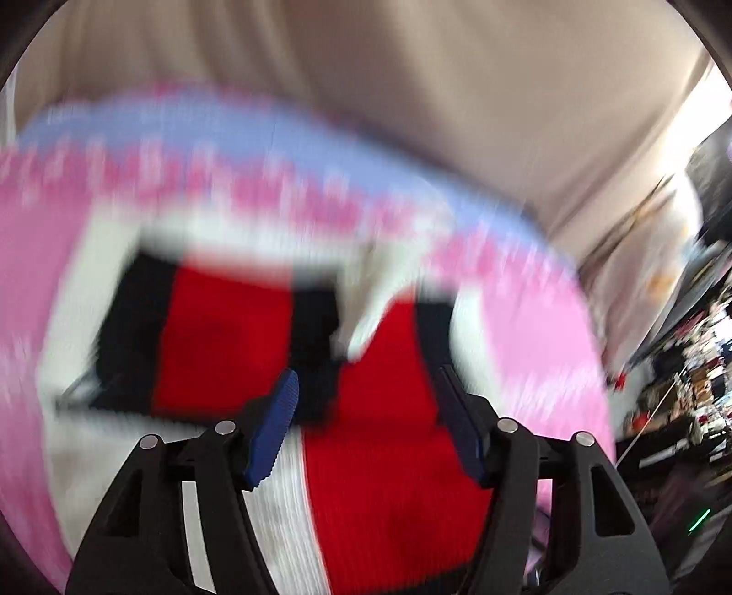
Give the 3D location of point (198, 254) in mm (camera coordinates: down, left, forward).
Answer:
(-38, 149, 219)

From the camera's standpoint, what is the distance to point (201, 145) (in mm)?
289

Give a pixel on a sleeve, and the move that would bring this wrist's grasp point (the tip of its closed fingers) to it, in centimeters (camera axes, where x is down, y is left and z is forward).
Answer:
(219, 330), offset (-0.9, 11.3, 6.7)

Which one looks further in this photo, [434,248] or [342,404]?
[434,248]

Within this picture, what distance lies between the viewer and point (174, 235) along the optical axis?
8.40 inches

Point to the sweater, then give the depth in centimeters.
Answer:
(393, 480), 19.7 centimeters

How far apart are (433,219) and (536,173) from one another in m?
0.282

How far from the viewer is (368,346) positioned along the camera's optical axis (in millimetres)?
249

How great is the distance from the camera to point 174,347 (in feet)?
0.570

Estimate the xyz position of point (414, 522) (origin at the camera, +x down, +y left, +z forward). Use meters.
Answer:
(0.196, -0.043, 0.183)

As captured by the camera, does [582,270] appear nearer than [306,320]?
No

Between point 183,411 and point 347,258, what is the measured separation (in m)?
0.219

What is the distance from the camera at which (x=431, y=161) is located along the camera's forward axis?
20.34 inches

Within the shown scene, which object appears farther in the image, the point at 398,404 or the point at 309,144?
the point at 309,144

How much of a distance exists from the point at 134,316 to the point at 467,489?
33.9cm

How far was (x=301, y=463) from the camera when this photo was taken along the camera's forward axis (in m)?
0.177

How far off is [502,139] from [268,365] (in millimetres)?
511

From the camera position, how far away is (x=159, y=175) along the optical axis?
0.240m

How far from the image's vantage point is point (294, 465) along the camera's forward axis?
0.174 m
